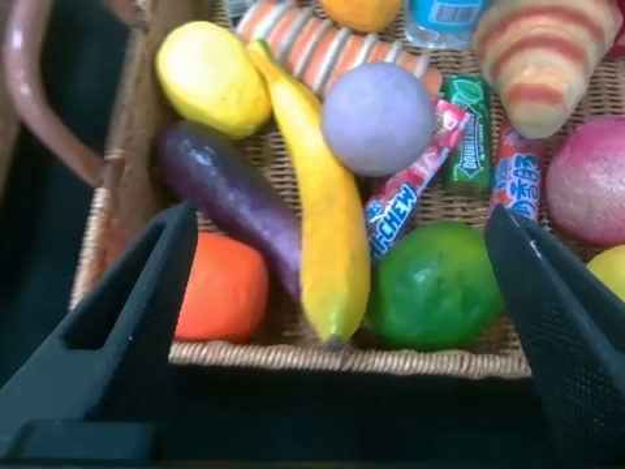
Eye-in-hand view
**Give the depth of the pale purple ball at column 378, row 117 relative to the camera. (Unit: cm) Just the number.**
21.9

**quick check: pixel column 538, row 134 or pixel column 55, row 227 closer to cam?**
pixel column 538, row 134

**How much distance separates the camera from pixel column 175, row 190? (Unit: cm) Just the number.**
26.1

